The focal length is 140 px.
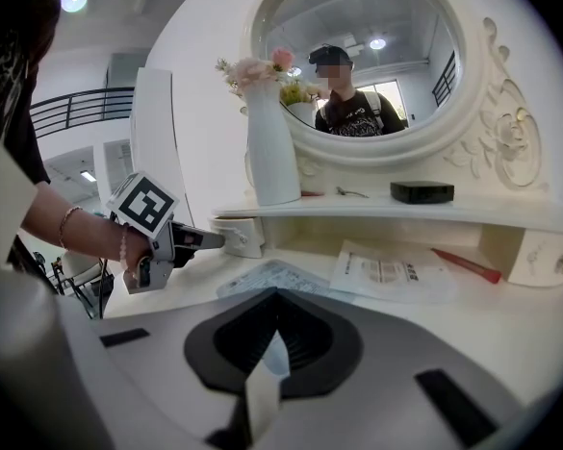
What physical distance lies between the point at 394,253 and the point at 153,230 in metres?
0.34

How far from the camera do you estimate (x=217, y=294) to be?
7.23 inches

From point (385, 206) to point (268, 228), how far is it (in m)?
0.20

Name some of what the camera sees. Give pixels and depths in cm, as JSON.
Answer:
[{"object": "drawer", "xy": [238, 237], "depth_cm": 26.4}]

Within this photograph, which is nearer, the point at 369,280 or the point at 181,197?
the point at 369,280

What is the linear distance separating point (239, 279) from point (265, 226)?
0.11 m

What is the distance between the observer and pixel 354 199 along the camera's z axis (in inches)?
7.83

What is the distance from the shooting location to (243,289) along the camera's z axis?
0.610 feet

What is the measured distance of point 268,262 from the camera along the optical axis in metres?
0.24

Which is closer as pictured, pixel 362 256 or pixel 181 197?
pixel 362 256

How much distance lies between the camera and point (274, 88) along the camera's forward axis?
207 mm

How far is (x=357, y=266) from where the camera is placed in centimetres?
18.2

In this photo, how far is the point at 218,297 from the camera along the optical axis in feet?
0.58

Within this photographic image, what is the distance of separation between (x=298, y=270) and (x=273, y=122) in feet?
0.82

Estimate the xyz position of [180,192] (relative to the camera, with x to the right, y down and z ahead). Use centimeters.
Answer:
(-66.5, -20.7, 83.5)

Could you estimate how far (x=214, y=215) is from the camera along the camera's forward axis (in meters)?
0.33

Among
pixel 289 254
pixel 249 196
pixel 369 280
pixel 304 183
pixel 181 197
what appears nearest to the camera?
pixel 369 280

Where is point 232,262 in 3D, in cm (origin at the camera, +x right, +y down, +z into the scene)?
(-9.1, 7.1, 26.1)
